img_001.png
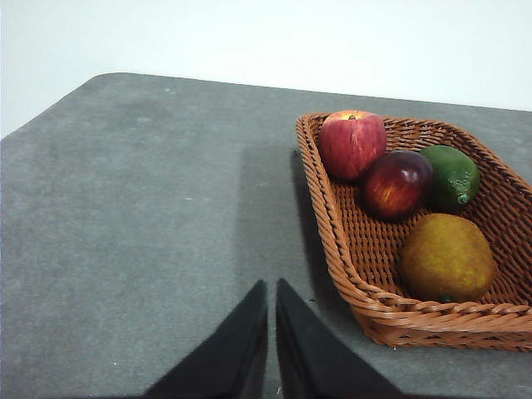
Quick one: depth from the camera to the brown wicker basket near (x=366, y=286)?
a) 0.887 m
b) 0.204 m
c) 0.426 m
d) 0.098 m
b) 0.204 m
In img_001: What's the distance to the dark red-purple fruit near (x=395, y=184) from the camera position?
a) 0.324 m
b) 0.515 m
a) 0.324 m
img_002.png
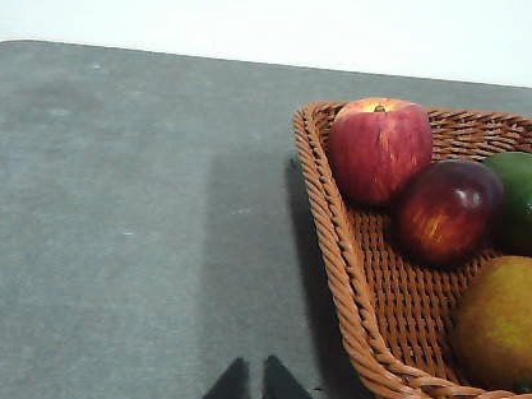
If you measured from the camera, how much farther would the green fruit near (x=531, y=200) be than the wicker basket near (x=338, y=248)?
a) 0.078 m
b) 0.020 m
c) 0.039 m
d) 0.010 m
a) 0.078 m
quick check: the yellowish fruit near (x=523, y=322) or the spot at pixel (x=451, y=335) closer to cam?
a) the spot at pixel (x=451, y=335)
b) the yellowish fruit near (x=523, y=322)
b) the yellowish fruit near (x=523, y=322)
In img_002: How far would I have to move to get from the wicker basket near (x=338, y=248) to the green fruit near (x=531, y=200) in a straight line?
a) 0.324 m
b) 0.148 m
b) 0.148 m
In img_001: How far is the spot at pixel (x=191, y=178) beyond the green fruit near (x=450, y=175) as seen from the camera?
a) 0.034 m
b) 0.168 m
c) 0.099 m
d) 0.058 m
d) 0.058 m
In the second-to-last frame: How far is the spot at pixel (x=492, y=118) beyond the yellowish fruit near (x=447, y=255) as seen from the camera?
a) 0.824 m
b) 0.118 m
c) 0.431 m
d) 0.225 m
c) 0.431 m
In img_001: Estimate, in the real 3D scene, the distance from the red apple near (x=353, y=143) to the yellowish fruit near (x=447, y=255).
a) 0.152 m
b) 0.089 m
a) 0.152 m
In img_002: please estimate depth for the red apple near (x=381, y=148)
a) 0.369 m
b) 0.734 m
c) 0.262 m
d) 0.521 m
a) 0.369 m
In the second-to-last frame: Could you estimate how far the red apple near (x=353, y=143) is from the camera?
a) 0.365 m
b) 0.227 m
a) 0.365 m
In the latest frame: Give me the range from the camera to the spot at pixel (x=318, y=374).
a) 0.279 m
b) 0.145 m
a) 0.279 m
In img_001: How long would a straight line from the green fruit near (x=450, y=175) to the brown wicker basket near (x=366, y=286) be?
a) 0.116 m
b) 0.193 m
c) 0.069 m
b) 0.193 m
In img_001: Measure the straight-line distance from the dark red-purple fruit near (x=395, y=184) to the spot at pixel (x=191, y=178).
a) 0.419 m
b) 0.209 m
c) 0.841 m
b) 0.209 m
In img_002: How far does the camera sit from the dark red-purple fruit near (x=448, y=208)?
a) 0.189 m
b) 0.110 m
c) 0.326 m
c) 0.326 m
